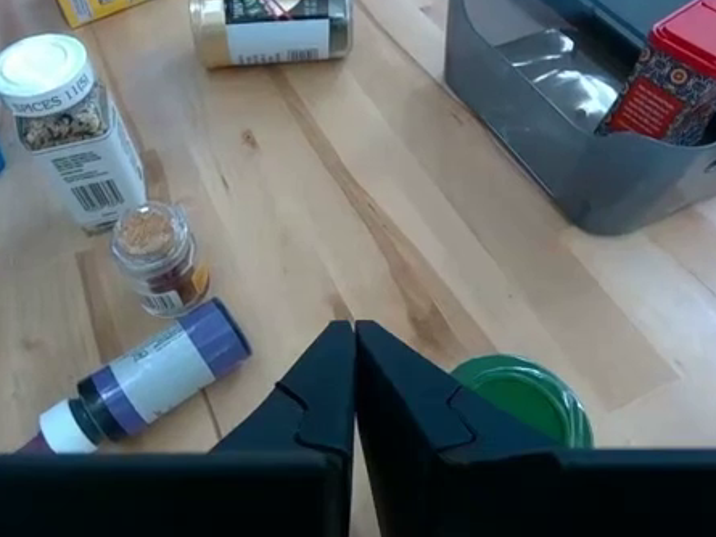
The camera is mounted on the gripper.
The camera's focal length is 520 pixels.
I'm trying to tell which is farther from the camera, pixel x=98, y=505 or pixel x=274, y=26.
=> pixel x=274, y=26
Tell me: pixel x=702, y=364 or pixel x=269, y=42, which is nearer the camera?
=> pixel x=702, y=364
From this vantage point, how far off is pixel x=7, y=351? Give it in centimetres. No need to be exact.
=> around 27 centimeters
camera to pixel x=13, y=434 distance pls
Give it in centimetres. No need to be exact.
=> around 24 centimeters
Can you tell how far pixel x=0, y=330 is from the camera? Give it in centimetres. No need to be exact.
=> around 27 centimeters
